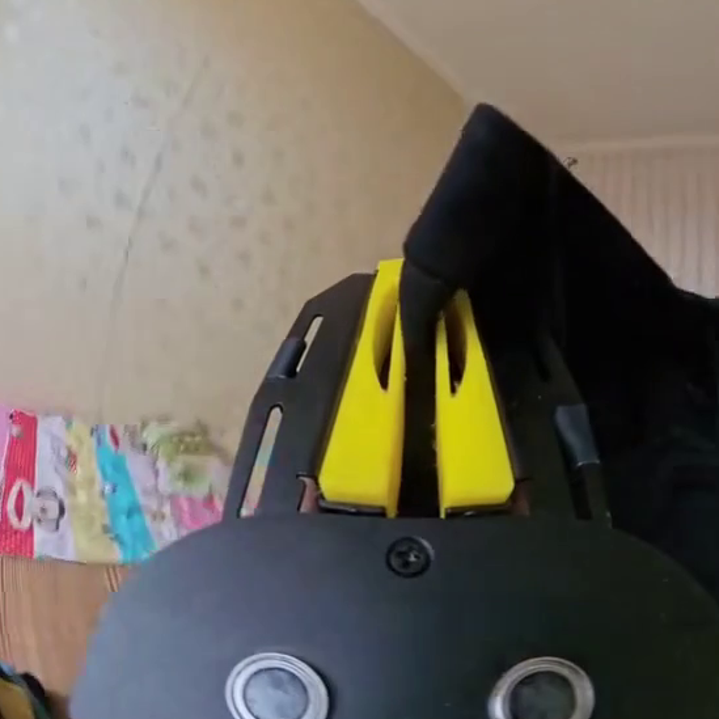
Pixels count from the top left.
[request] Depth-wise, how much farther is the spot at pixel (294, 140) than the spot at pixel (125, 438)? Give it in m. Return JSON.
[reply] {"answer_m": 0.2}
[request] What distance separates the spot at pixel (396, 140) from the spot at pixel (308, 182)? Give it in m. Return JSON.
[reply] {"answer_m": 0.6}
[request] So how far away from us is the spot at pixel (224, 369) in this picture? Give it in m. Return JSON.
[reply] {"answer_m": 1.6}
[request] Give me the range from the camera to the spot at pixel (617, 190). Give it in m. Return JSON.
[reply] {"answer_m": 2.0}
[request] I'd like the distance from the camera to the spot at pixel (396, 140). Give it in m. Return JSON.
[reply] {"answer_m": 1.8}
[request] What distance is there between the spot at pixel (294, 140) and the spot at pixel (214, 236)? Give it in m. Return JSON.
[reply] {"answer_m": 0.6}
